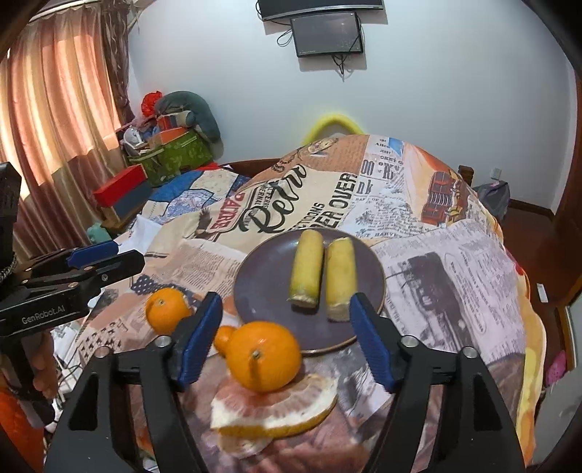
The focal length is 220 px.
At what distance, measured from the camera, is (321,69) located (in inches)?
42.12

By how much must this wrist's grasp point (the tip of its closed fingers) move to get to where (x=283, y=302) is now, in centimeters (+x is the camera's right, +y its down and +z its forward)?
(-0.2, 4.0, 14.4)

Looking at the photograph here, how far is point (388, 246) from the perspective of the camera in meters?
0.310

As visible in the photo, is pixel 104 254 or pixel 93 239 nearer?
pixel 104 254

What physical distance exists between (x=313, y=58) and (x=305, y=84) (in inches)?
7.55

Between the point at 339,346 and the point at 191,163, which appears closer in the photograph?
the point at 339,346

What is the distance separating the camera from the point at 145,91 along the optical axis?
55.77 inches

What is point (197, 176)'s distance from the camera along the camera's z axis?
1.024 metres

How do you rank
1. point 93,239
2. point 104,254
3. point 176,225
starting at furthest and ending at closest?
point 93,239 > point 176,225 > point 104,254

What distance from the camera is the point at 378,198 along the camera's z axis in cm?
45.0

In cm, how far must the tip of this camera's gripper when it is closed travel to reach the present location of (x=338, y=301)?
11.3

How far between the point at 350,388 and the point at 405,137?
1486 millimetres

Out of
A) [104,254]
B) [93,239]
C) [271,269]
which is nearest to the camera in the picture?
[104,254]

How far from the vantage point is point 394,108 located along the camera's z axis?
1.094m

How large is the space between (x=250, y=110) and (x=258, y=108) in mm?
64

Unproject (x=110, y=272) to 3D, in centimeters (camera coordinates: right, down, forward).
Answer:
(-11.7, 2.1, 11.8)

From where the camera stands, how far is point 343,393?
0.174 m

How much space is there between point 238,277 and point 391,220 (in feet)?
0.903

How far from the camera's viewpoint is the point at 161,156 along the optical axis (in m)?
1.320

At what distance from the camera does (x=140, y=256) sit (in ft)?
0.477

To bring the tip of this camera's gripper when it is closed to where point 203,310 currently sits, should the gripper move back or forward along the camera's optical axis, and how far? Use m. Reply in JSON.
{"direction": "back", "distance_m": 0.032}

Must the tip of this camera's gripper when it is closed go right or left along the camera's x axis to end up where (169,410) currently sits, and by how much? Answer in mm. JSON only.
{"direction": "left", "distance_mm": 35}

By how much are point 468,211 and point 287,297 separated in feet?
1.362

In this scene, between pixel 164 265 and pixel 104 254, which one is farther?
pixel 164 265

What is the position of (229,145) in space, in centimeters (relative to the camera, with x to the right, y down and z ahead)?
(-43.1, -75.2, 162.4)

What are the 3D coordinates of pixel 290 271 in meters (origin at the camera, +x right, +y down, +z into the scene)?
(0.009, 0.041, 0.306)

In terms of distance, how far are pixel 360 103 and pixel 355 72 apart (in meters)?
0.208
